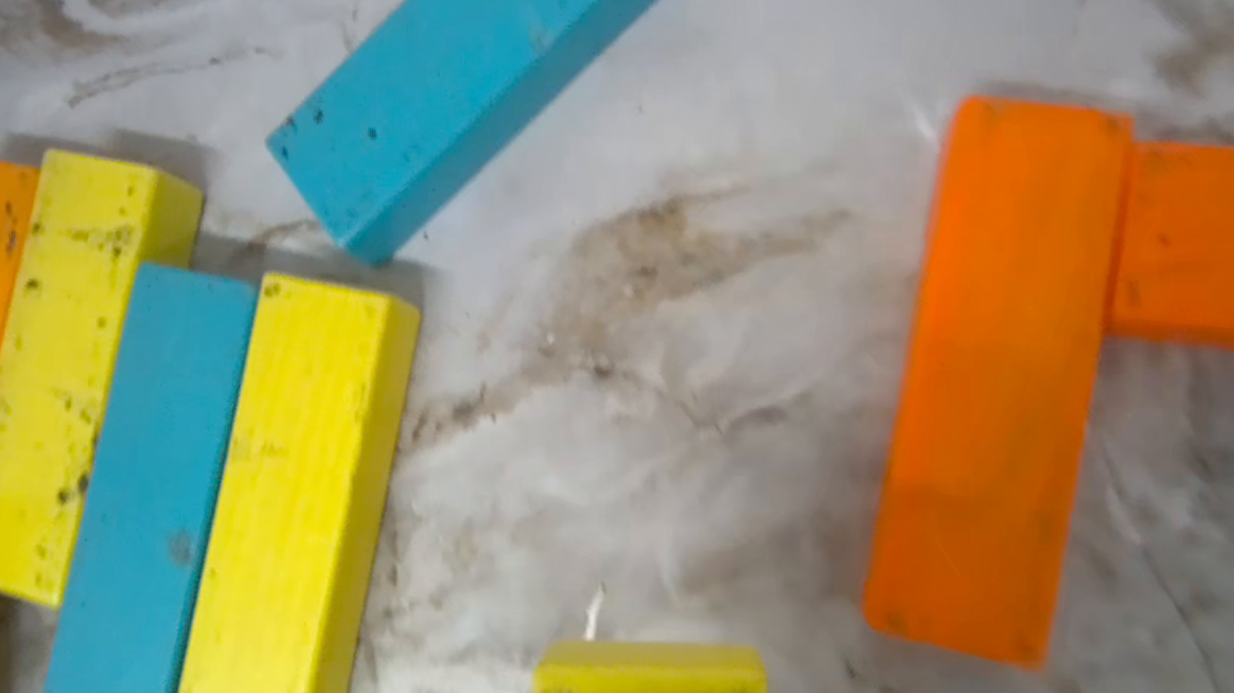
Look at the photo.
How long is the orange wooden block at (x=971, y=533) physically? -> roughly 9 cm
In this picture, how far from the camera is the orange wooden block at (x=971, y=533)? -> roughly 12 cm
